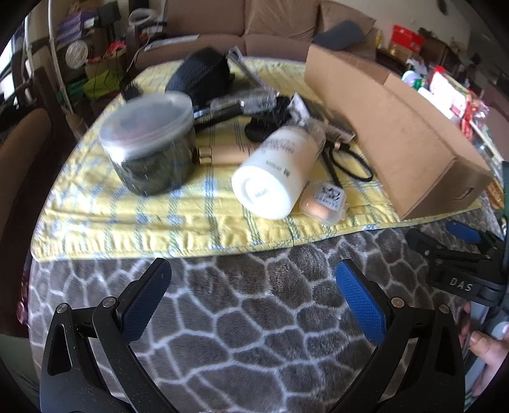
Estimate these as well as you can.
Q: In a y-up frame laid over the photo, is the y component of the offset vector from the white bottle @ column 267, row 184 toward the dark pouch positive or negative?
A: Positive.
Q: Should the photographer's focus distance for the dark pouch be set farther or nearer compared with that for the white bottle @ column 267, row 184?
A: Farther.
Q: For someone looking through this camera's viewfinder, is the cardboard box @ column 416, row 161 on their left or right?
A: Right.
